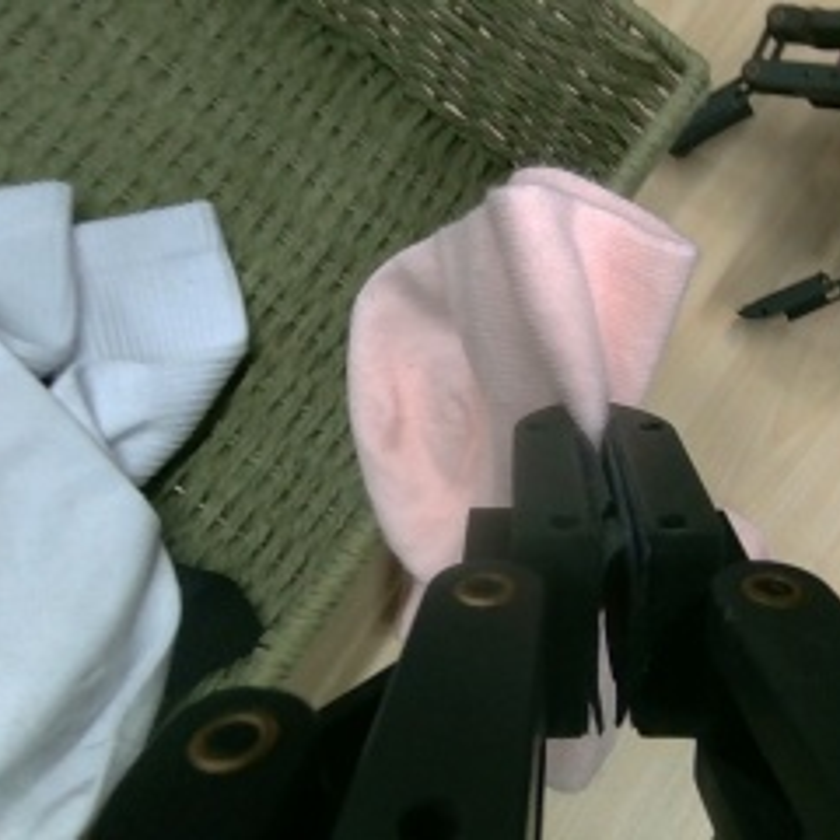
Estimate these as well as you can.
In the camera image, is the white sock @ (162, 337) up or down from the green woven basket @ (337, 113)?

down

Given that the white sock won't move, must the green woven basket @ (337, 113) go left or right to reach it?

left

is the white sock less than 0.1m across
Yes or no?

yes

